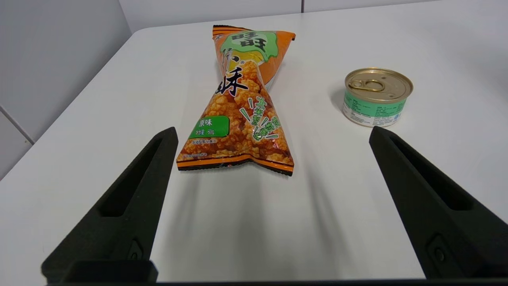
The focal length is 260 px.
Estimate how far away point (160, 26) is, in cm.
56.8
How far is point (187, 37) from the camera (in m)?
0.51
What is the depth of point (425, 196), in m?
0.08
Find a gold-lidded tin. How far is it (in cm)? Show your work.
Location: (376, 96)
Edge pixels: (344, 94), (405, 101)
Apparent size = sqrt((405 - 344)^2 + (101 - 94)^2) = 61 px
Actual size ≈ 5.8 cm
Depth = focal length * actual size / apparent size = 260 * 5.8 / 61 = 24.7 cm
